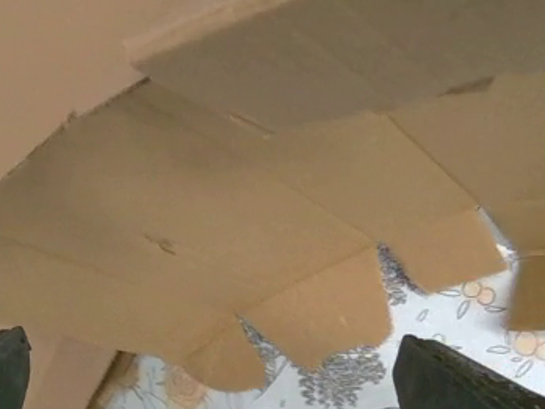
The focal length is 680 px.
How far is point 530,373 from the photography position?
1.095ft

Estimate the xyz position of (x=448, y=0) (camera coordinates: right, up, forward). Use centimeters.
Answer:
(2.8, 3.2, 11.4)

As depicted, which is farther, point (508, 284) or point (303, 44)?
point (508, 284)

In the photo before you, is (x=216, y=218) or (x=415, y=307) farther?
(x=415, y=307)

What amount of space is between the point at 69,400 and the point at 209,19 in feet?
0.974

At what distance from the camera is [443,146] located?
0.828ft

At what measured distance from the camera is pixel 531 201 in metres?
0.295

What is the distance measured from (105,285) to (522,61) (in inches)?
7.86

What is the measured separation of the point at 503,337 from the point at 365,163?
141 millimetres

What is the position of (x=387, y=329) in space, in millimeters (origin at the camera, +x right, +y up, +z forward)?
(59, -65, 348)

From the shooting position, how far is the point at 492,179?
0.279 meters

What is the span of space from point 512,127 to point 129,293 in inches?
6.58

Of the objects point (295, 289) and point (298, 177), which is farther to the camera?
point (295, 289)

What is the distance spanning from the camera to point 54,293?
0.866 feet

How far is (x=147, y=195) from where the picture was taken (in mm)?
237

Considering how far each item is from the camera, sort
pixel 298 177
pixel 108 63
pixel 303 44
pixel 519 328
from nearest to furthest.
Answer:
pixel 303 44, pixel 298 177, pixel 519 328, pixel 108 63

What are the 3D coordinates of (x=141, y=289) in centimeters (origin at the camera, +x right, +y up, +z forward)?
(-5.8, -3.8, 29.4)

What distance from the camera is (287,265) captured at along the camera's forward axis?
0.317 metres

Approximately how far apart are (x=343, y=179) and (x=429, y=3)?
0.506 ft

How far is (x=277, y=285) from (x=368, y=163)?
0.328 feet

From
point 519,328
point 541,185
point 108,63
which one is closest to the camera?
point 541,185

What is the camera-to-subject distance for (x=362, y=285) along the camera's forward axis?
1.110 feet

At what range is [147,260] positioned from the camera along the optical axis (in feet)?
0.905
